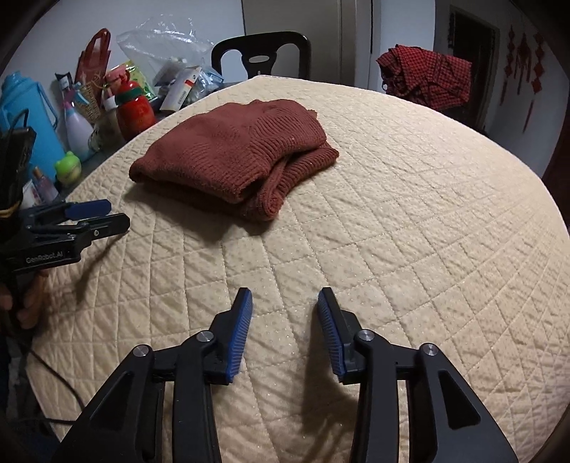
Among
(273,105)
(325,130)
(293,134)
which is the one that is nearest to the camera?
(293,134)

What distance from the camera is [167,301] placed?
0.415ft

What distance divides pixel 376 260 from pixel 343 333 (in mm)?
72

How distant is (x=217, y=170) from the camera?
0.147m

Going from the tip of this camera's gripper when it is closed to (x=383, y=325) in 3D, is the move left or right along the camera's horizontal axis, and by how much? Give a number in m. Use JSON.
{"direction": "right", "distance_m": 0.057}

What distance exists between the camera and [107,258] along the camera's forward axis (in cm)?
15.2

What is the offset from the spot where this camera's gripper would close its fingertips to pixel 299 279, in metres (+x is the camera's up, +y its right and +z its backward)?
(0.012, 0.009, -0.005)

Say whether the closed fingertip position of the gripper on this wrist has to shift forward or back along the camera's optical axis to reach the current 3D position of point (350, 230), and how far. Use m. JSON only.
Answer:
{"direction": "forward", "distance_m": 0.027}

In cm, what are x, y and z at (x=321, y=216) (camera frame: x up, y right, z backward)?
(1.8, 2.9, -16.6)

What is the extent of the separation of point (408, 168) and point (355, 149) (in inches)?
2.60

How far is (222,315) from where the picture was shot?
0.312ft

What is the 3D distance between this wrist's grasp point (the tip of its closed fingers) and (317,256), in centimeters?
3.6

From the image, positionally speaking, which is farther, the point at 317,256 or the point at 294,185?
the point at 294,185

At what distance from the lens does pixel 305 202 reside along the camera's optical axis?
17.7 cm

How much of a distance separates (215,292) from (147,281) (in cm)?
5.7

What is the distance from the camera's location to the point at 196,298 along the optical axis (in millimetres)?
128

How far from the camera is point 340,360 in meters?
0.071

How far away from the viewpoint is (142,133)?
1.077 feet

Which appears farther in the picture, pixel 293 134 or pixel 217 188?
pixel 293 134

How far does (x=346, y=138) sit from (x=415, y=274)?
195mm

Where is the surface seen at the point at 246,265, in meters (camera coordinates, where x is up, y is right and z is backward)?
(-0.017, -0.024, -0.142)

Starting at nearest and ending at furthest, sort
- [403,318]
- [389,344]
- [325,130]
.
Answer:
[389,344] → [403,318] → [325,130]

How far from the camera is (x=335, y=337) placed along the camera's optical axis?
81 mm

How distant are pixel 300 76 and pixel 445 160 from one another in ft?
2.117

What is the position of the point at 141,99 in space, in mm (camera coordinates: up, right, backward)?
(284, -287, -307)

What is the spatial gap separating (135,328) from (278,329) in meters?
0.096
